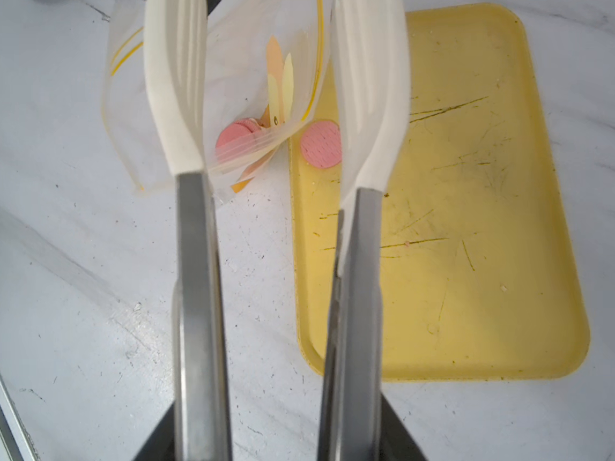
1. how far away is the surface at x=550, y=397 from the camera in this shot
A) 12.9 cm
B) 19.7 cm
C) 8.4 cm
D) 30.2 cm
D
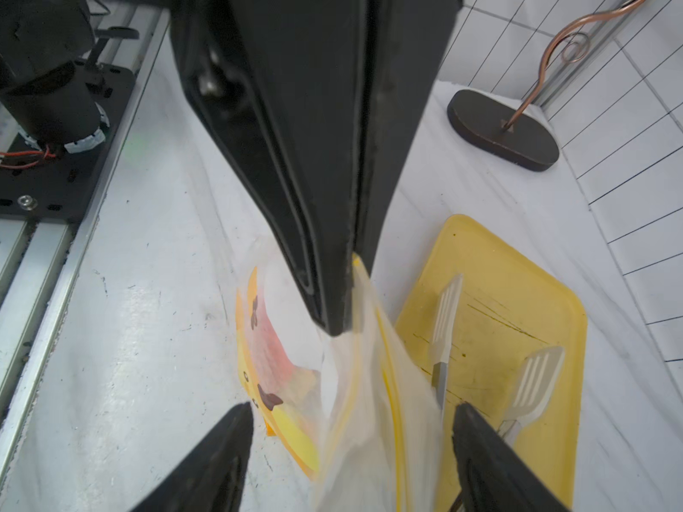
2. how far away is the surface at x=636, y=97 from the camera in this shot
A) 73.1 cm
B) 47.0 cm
B
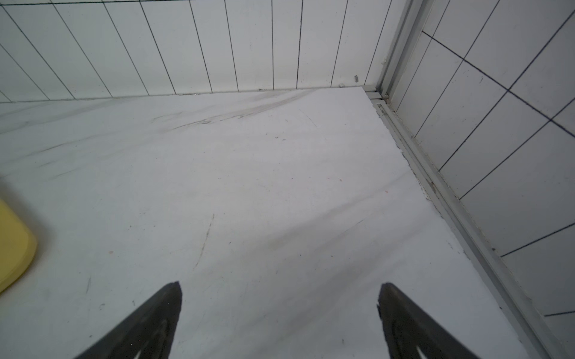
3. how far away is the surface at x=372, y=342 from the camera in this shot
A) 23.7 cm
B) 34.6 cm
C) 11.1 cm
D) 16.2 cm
D
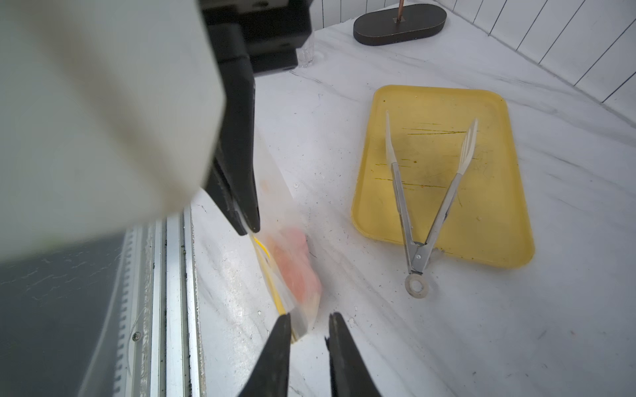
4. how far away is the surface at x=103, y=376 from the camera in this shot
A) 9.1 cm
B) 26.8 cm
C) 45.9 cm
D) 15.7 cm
B
